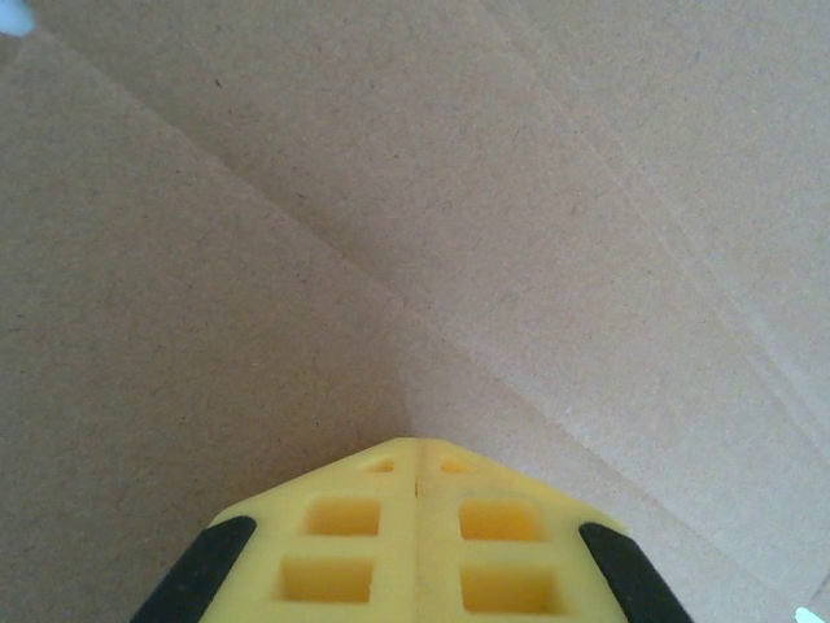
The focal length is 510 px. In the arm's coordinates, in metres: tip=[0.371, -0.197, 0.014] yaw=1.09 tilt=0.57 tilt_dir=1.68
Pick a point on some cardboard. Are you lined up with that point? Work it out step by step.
Cardboard: at (309, 232)
Where the gripper would land: (413, 462)
Offset right in the image ~ -0.018 m
Offset up in the image ~ 0.044 m
Image right, in the arm's axes = (cos(yaw), sin(yaw)) = (cos(1.09), sin(1.09)) = (0.462, 0.887)
Image up, in the arm's axes = (-sin(yaw), cos(yaw)) = (-0.887, 0.462)
Move = offset right * image right + offset up * image up = -0.018 * (0.462, 0.887) + 0.044 * (-0.887, 0.462) = (-0.047, 0.004) m
Goal = tip + move = (0.371, -0.197) + (-0.047, 0.004) = (0.324, -0.193) m
Distance to move = sqrt((-0.047)**2 + 0.004**2) = 0.047 m
Lined up (within 0.02 m)? 0.047 >= 0.02, so no
